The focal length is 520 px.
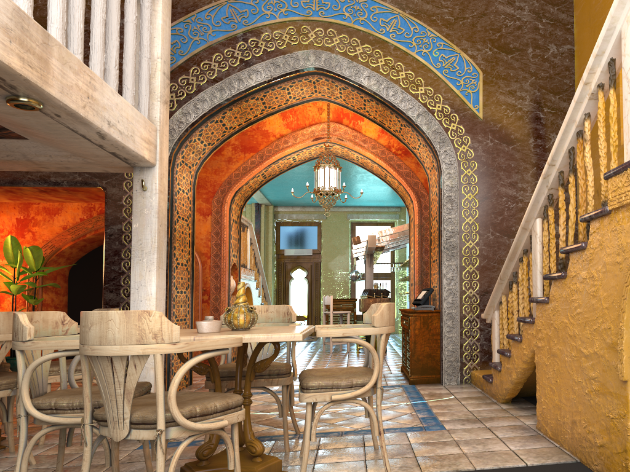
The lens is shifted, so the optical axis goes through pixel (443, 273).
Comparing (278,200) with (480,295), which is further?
(278,200)

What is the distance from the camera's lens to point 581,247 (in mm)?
3698

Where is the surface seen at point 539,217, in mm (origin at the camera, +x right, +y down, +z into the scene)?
(905, -517, 4862)

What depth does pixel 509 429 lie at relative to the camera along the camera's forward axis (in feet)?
15.4

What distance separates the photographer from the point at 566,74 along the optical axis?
25.7 feet

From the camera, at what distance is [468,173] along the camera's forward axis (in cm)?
750

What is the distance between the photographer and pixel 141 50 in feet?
15.2

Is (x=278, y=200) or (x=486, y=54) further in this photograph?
(x=278, y=200)

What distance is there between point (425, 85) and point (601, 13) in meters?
2.53

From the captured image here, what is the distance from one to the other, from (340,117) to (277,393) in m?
5.70

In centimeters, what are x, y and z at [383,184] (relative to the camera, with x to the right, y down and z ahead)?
(-167, -250, 1474)

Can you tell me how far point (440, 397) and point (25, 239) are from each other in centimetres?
838

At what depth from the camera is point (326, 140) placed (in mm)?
9471

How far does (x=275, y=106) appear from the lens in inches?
311

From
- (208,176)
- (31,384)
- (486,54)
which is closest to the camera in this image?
(31,384)

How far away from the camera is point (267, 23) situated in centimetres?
712

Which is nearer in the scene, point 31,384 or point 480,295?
point 31,384

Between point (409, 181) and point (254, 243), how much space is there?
4.73 m

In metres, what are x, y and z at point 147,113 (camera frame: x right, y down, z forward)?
(-2.63, -1.42, 4.65)

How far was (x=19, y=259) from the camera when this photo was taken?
890 centimetres

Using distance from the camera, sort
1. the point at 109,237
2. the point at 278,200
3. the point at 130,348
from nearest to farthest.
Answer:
the point at 130,348, the point at 109,237, the point at 278,200

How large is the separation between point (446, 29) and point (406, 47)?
2.16ft

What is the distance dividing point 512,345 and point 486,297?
6.77 ft
